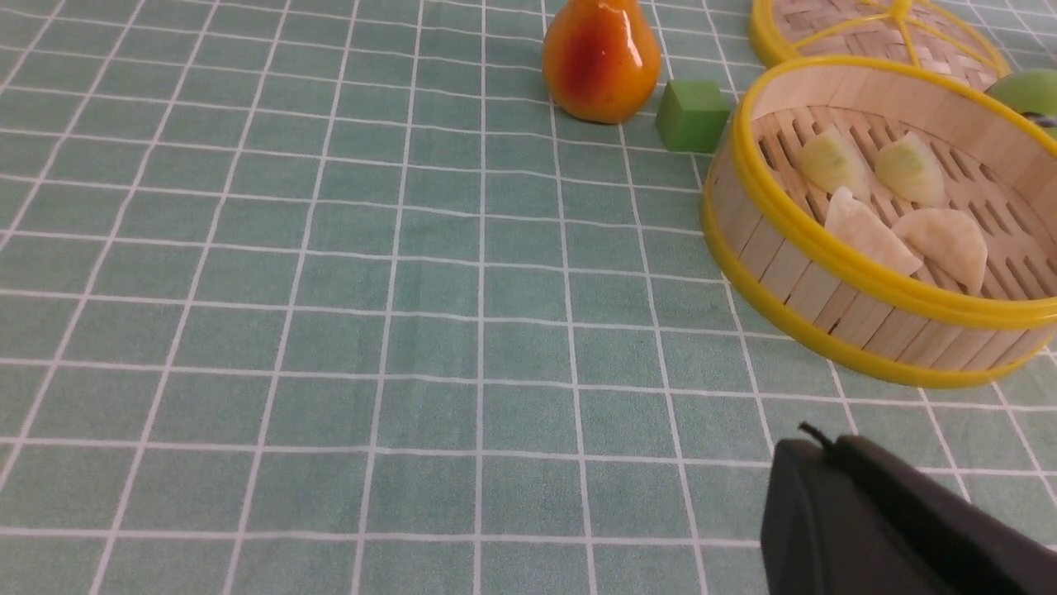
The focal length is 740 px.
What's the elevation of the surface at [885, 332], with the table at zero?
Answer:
Approximately 3.2 cm.
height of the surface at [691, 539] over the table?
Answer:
Approximately 0.0 cm.
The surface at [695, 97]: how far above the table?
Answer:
Approximately 3.4 cm.
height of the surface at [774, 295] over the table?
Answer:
Approximately 1.6 cm.
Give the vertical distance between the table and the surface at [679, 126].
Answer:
Approximately 2.1 cm.
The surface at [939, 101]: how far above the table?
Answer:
Approximately 5.1 cm.
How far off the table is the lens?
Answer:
Approximately 30.7 cm.
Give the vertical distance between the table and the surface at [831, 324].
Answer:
Approximately 2.1 cm.
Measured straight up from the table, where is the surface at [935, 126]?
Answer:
Approximately 3.4 cm.
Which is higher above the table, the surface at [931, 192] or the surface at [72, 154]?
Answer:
The surface at [931, 192].
